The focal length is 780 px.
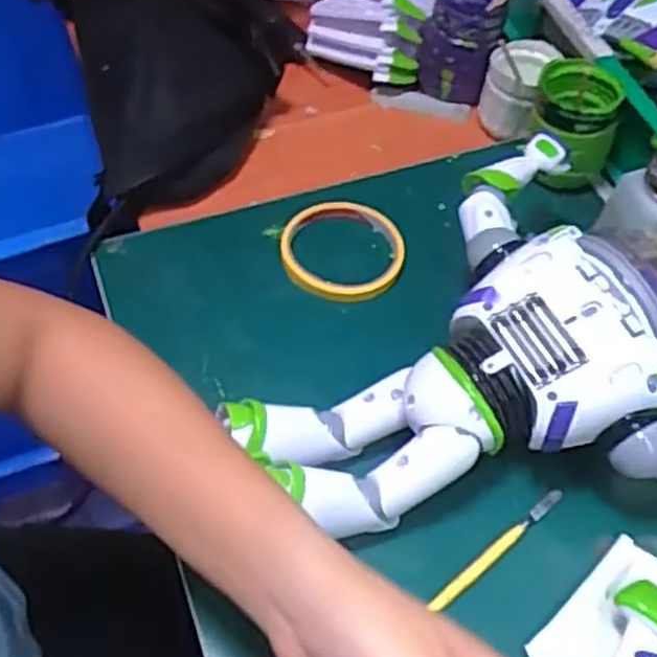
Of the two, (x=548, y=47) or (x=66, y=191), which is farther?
(x=66, y=191)

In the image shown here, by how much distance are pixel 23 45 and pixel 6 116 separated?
0.15 metres

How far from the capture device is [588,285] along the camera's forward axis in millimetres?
451

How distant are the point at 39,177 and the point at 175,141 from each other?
720 mm

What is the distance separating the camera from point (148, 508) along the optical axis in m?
0.35

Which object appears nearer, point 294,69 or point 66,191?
point 294,69

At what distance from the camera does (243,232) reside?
1.917 feet

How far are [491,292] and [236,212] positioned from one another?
0.736 ft

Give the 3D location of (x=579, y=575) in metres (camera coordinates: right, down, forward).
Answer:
(0.142, 0.140, 0.455)

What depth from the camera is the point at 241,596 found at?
0.31m

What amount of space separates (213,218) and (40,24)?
23.39 inches

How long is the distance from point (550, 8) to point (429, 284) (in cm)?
26.4

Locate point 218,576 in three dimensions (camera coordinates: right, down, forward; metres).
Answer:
(-0.045, 0.101, 0.322)

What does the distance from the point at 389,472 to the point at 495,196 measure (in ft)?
0.63

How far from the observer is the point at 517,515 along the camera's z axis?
0.47 meters

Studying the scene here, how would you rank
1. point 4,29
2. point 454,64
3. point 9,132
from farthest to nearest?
point 9,132, point 4,29, point 454,64

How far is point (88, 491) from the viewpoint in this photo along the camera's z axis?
3.160 ft

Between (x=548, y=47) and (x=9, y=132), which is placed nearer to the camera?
(x=548, y=47)

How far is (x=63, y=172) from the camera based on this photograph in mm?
1189

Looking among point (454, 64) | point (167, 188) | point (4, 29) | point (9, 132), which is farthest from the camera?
point (9, 132)

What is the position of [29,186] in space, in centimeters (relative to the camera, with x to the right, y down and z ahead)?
(-47.0, -22.3, 121.2)

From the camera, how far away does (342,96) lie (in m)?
0.70

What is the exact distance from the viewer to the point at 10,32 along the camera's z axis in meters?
1.03
